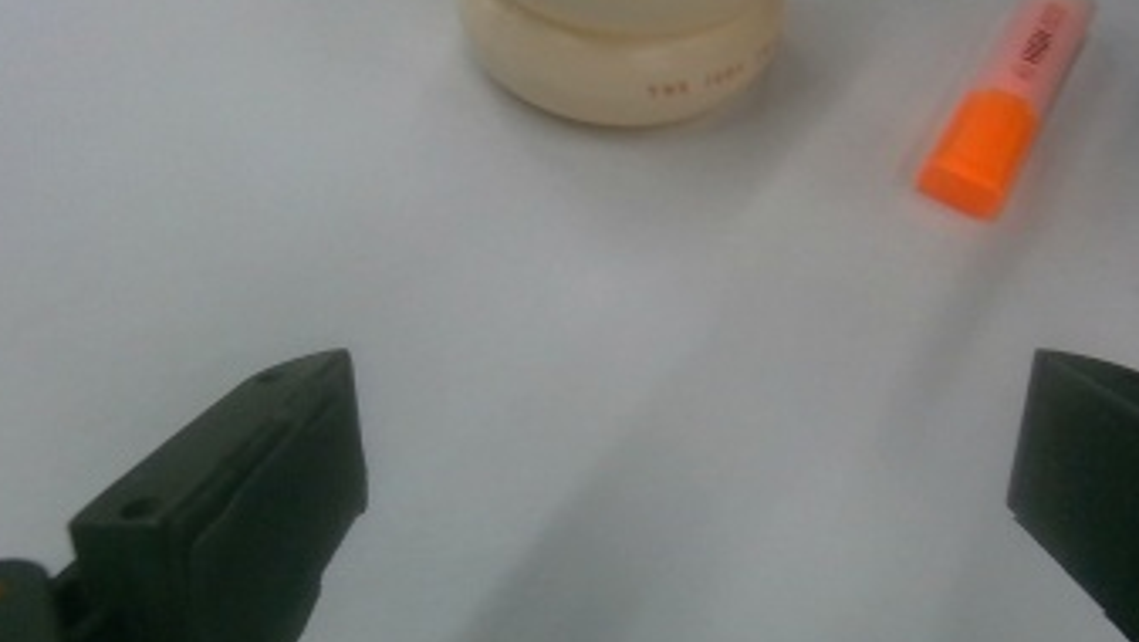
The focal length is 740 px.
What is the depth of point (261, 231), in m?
0.197
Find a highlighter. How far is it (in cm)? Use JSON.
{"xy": [971, 163], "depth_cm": 21.0}
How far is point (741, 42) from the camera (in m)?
0.210
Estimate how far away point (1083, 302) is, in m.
0.202
